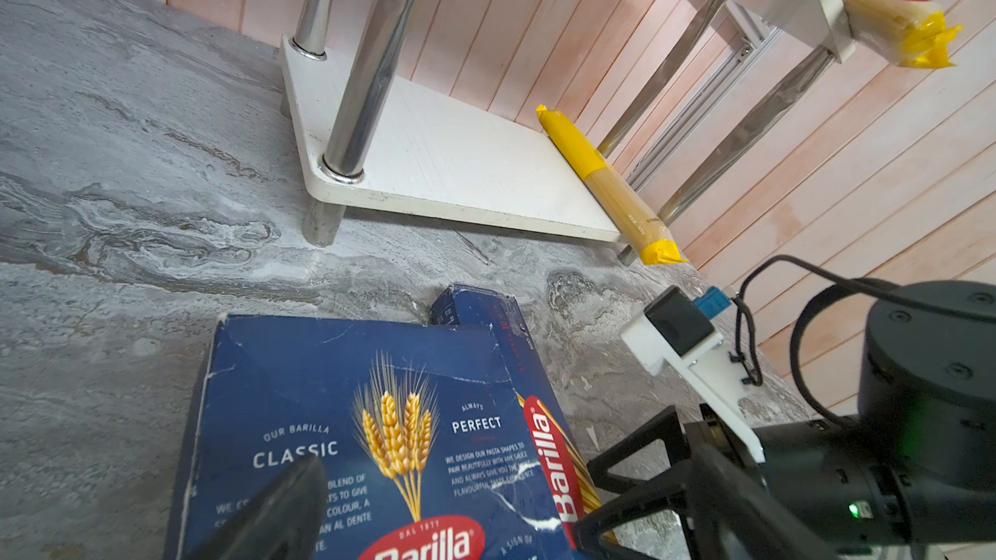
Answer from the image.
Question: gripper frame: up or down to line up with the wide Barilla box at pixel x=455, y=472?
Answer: Move the gripper down.

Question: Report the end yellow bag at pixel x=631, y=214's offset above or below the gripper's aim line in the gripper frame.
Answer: Move 7.9 centimeters down.

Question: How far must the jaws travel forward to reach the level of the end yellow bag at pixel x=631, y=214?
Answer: 38.9 centimeters.

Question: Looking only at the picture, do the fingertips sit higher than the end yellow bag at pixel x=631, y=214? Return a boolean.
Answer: False.

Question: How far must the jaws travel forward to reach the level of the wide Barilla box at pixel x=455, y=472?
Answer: 4.3 centimeters.

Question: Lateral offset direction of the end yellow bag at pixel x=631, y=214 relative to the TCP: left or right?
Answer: Looks like right.

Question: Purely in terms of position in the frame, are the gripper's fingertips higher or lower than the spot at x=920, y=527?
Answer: In the frame, the gripper's fingertips appear higher than the spot at x=920, y=527.

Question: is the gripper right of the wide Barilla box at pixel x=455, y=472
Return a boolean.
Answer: True

